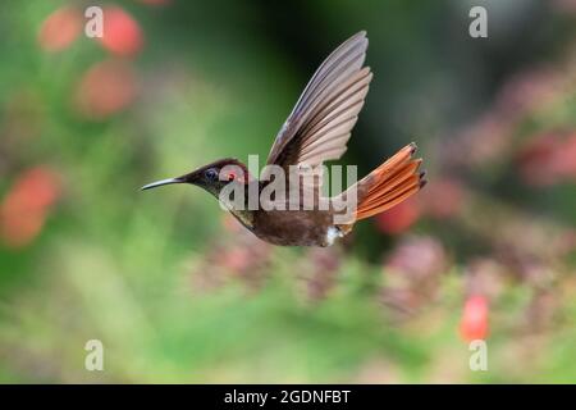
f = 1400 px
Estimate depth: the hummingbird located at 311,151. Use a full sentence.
The camera is separated from the hummingbird located at 311,151 by 38.1 centimeters.
